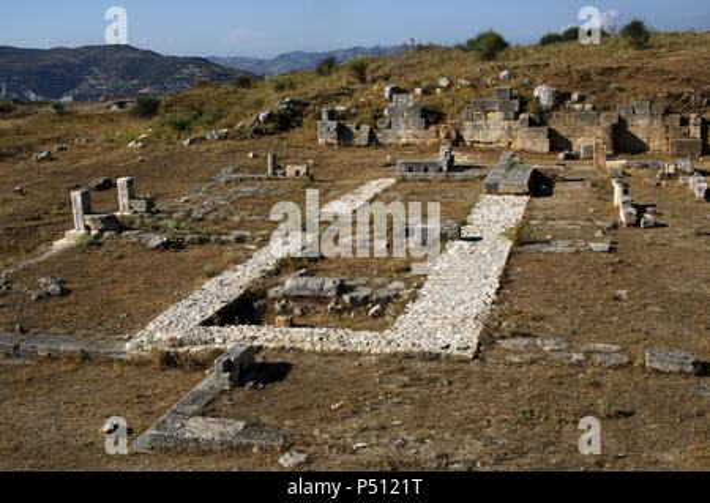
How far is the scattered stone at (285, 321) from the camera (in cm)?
1218.8
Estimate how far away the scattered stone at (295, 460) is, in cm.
805.5
